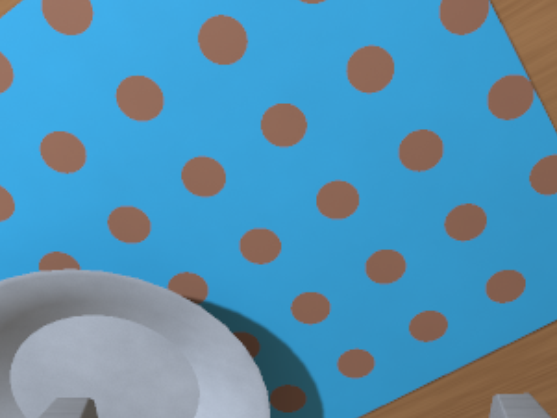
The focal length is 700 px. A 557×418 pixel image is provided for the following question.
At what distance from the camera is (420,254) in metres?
0.328

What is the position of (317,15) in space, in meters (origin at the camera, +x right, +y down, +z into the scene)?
(0.015, -0.075, 0.279)

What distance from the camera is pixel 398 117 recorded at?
29.8 cm

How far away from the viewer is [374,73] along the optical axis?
289 millimetres

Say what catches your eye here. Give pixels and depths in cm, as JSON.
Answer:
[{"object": "plate", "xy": [115, 356], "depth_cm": 35.4}]

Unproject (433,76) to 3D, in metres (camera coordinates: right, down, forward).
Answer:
(0.064, -0.054, 0.289)

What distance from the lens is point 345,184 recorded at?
312 millimetres

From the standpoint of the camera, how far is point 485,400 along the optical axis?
1.218 feet

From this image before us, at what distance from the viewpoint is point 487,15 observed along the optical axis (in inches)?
10.94

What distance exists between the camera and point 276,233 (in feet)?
1.065

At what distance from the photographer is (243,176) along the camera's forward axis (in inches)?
12.27
